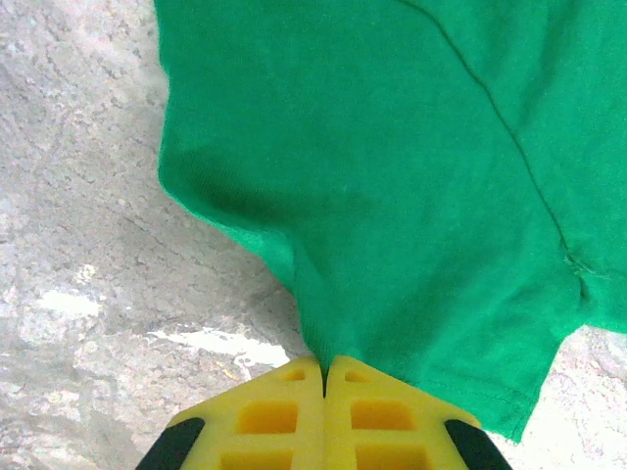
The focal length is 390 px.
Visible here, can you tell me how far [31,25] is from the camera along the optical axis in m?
0.096

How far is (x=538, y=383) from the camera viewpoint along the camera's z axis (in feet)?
0.553

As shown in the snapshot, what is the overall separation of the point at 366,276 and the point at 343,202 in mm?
28

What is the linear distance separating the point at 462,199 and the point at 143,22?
0.378 feet

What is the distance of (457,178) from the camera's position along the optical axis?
13.7 cm

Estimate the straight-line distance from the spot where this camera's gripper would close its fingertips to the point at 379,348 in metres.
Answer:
0.054

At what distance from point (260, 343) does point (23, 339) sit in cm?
7.0

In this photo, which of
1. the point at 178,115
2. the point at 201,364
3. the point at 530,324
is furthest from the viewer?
the point at 530,324

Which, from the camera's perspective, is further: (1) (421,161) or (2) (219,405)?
(1) (421,161)

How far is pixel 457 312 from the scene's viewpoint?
144mm

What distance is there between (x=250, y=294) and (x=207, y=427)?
0.068m

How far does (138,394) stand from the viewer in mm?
125

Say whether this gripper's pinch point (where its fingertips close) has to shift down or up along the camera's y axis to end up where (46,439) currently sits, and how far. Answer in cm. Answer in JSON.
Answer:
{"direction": "down", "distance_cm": 2.9}

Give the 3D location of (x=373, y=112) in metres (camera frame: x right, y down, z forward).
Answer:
(0.018, -0.040, 0.124)

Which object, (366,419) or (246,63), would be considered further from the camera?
(246,63)

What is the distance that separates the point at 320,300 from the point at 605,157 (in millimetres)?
125

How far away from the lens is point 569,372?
0.586ft

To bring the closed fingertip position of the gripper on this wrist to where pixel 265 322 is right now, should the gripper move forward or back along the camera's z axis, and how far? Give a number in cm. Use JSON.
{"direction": "forward", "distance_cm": 3.9}

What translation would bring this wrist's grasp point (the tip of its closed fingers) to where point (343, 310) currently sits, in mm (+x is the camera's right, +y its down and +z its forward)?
(8, -8, 46)

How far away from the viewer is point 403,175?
13.2 centimetres

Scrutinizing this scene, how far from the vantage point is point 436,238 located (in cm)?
14.0

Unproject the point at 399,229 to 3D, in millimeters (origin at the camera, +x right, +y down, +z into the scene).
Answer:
(29, -2, 136)

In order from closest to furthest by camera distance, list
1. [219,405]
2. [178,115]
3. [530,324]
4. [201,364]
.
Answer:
[219,405] → [178,115] → [201,364] → [530,324]

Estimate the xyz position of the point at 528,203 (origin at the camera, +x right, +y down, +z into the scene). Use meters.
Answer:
(0.081, -0.012, 0.147)

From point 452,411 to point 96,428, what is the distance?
11.7cm

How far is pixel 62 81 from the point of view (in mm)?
100

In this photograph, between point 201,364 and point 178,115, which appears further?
point 201,364
